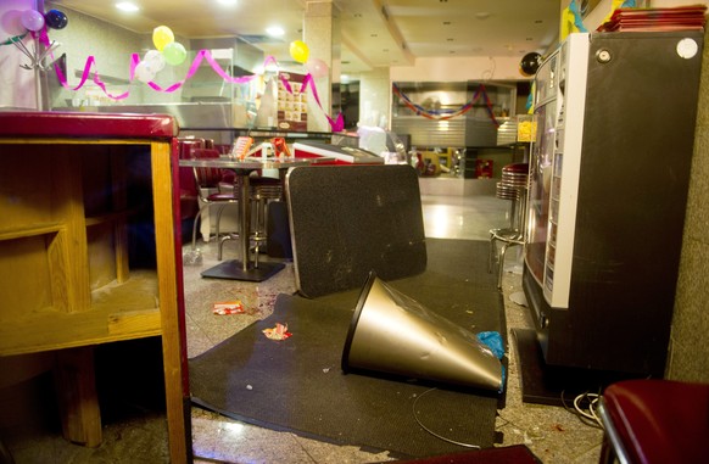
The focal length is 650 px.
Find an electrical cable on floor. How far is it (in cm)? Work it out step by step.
Location: (431, 431)
Edge pixels: (413, 403), (479, 448)
Size in pixels = √((479 − 413)² + (448 − 403)²) = 80 px
Physical size ≈ 23.6 cm
Depth = focal length × physical size / size in pixels = 650 × 23.6 / 80 = 191.8 cm
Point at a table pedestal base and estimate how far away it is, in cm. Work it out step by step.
Location: (241, 273)
Edge pixels: (202, 272), (284, 267)
Size in pixels = √((284 − 202)² + (272 − 267)²) = 82 px
Physical size ≈ 43.4 cm
Depth = focal length × physical size / size in pixels = 650 × 43.4 / 82 = 344.0 cm
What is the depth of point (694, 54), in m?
1.845
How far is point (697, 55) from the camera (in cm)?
184.4
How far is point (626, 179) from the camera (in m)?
1.900
